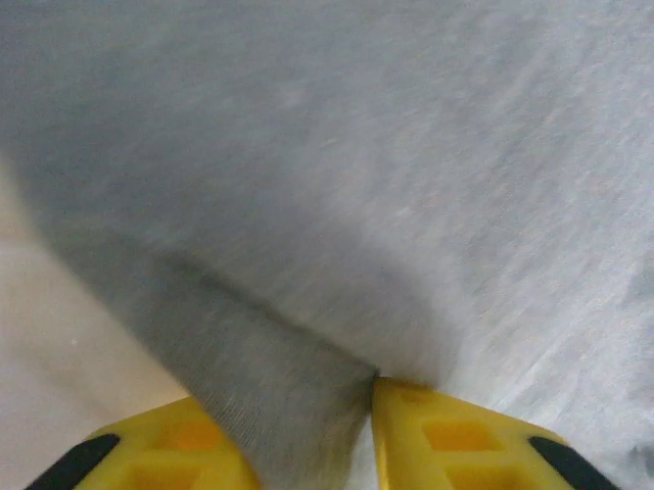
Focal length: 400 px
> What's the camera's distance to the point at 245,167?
0.069 meters
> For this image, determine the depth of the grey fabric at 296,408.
0.084 meters
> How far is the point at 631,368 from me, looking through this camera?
0.162 meters
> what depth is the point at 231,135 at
0.065 meters
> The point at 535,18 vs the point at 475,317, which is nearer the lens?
the point at 535,18
